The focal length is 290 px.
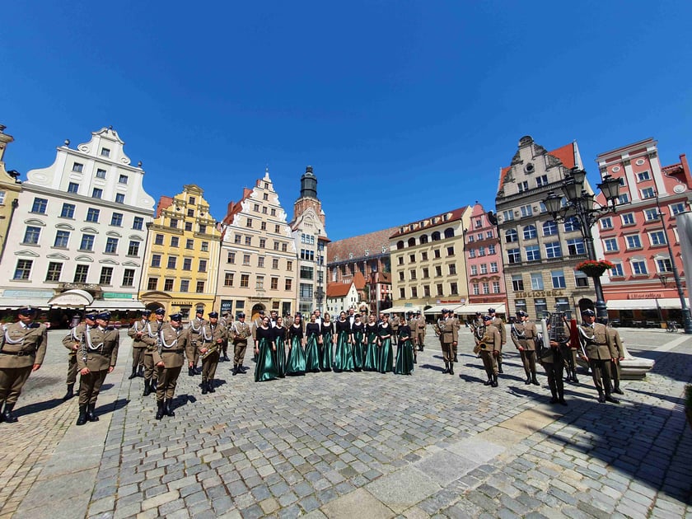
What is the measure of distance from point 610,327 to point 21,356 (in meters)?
12.6

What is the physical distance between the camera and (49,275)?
26812 mm

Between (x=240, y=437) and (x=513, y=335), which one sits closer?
(x=240, y=437)

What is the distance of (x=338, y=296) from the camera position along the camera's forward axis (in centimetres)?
6069

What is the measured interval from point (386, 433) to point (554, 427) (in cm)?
290

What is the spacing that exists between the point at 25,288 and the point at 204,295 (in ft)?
47.8

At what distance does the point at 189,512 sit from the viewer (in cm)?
289

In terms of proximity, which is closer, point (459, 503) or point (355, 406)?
point (459, 503)

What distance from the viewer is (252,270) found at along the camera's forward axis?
37562 mm

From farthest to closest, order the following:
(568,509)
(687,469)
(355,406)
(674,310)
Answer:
(674,310) → (355,406) → (687,469) → (568,509)

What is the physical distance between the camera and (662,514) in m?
2.81

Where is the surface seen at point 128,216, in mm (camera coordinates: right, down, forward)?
(-23796, -4741, 31281)

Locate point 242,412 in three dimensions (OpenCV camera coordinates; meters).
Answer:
(-2.13, 3.15, 5.89)

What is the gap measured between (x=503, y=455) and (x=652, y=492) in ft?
4.79

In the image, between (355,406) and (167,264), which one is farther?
(167,264)

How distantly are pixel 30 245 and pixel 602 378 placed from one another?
1590 inches

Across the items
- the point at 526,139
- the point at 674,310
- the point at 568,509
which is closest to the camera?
the point at 568,509

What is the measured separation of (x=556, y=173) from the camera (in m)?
35.6

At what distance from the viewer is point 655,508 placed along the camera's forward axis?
289 centimetres

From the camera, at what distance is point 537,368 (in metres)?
10.3

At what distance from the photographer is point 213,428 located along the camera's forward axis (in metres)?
5.04

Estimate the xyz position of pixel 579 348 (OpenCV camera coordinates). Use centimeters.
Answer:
(623, 236, 761)

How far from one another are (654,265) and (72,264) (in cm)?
5741
